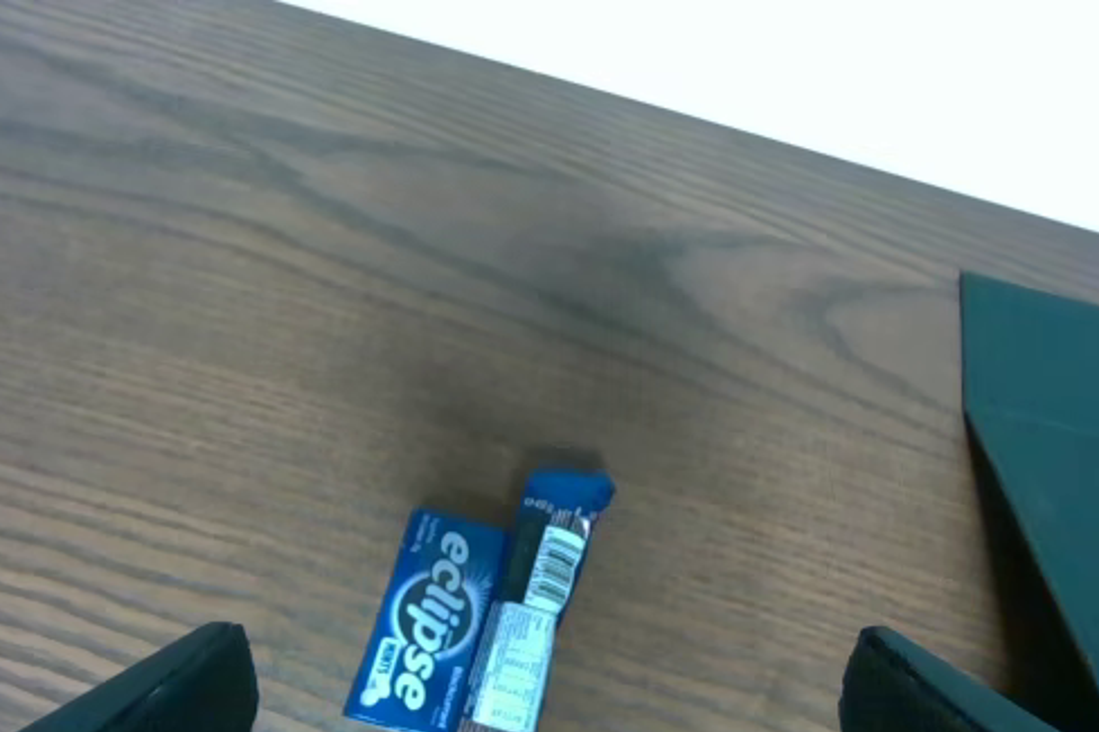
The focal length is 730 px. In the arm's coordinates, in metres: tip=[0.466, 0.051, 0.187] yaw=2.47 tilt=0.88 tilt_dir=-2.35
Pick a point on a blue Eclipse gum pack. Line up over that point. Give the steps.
Blue Eclipse gum pack: pixel (410, 683)
Where the gripper would land: (473, 703)
Offset right in the picture: about -0.021 m
Offset up in the picture: about 0.006 m
Picture right, in the arm's axes = (cos(yaw), sin(yaw)) = (cos(2.47), sin(2.47)) = (-0.783, 0.622)
Picture up, in the arm's axes = (-sin(yaw), cos(yaw)) = (-0.622, -0.783)
Move = offset right * picture right + offset up * picture up = -0.021 * (-0.783, 0.622) + 0.006 * (-0.622, -0.783) = (0.013, -0.018) m
Target = tip + move = (0.466, 0.051) + (0.013, -0.018) = (0.479, 0.033) m
Distance to move = sqrt(0.013^2 + (-0.018)^2) = 0.022 m
Already lined up (within 0.02 m)? 0.022 >= 0.02, so no
